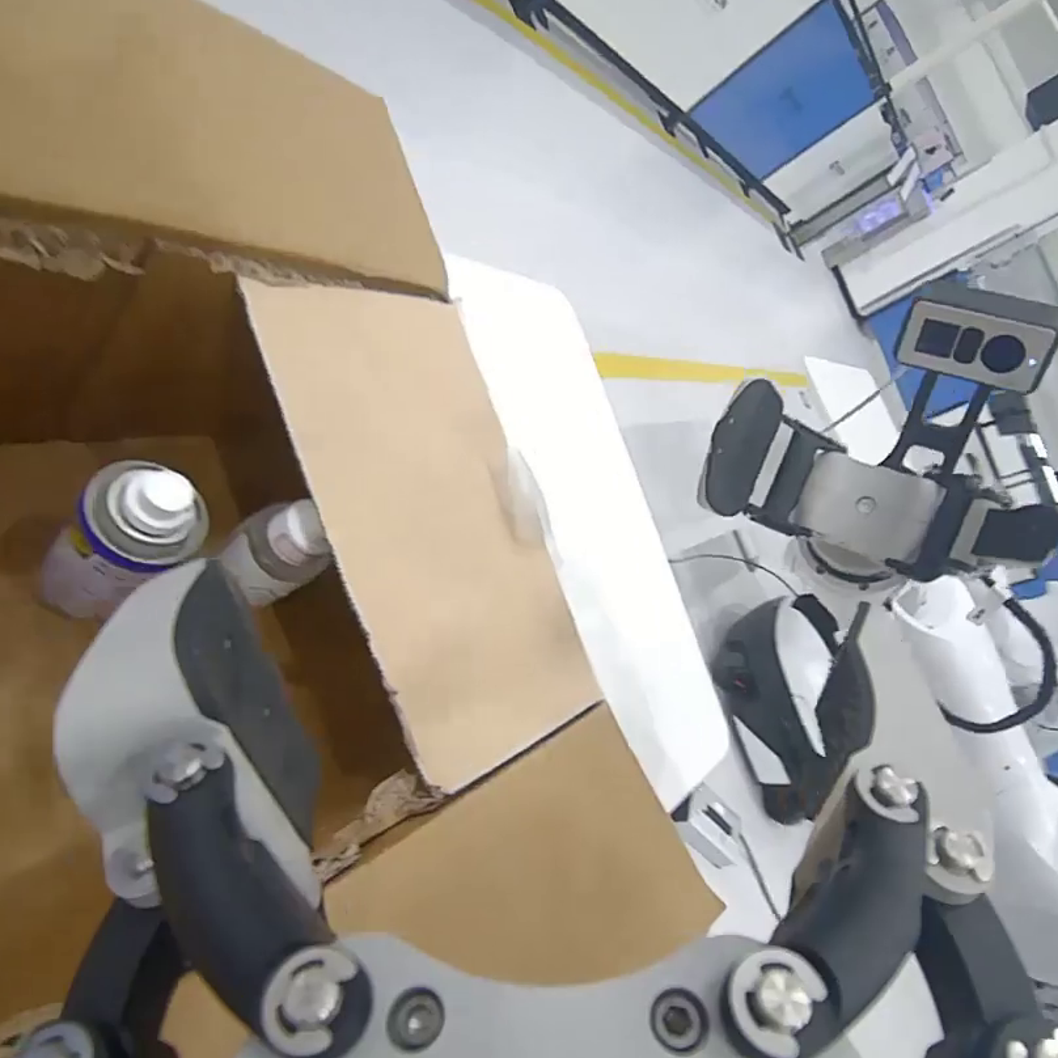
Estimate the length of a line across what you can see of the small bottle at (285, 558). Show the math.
True size ≈ 3.8 cm
Opposite edges: (255, 515), (302, 583)
Apparent size = √((302 − 255)² + (583 − 515)²) = 83 px
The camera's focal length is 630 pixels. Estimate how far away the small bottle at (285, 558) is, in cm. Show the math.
Depth = focal length × true size / apparent size = 630 × 3.8 / 83 = 28.8 cm
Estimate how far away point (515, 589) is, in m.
0.30
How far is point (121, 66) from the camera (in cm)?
21.5
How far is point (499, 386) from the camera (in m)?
0.61
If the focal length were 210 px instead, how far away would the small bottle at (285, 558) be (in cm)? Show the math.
Depth = focal length × true size / apparent size = 210 × 3.8 / 83 = 9.6 cm
